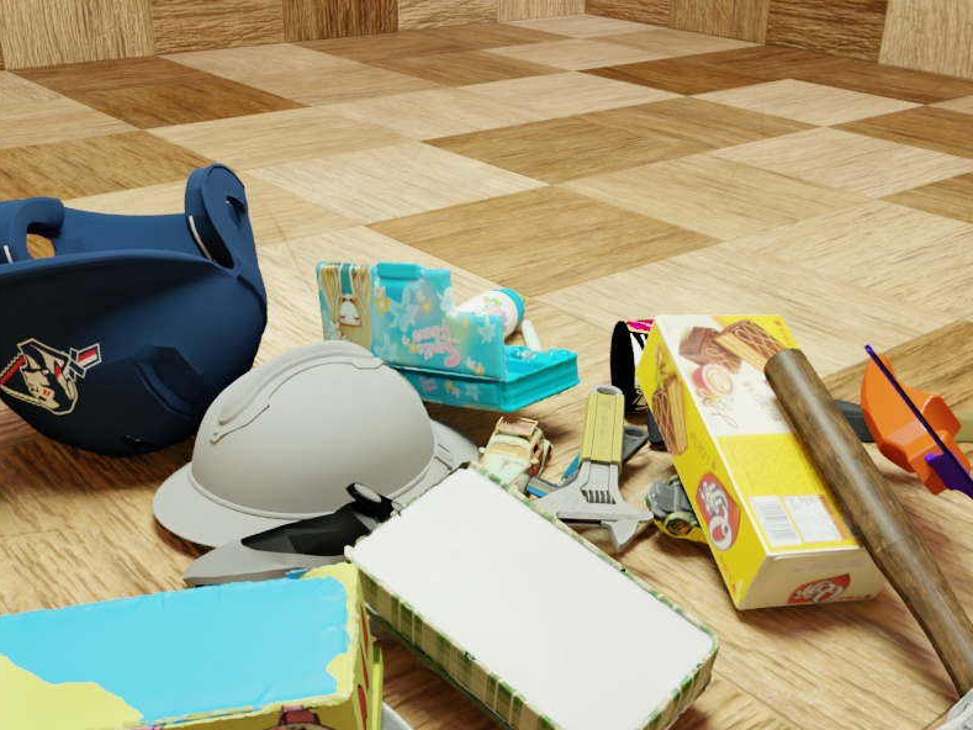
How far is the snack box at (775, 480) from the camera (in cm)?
80.4
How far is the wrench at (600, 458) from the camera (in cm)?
84.1
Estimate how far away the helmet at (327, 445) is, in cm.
86.1
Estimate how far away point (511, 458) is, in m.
0.867
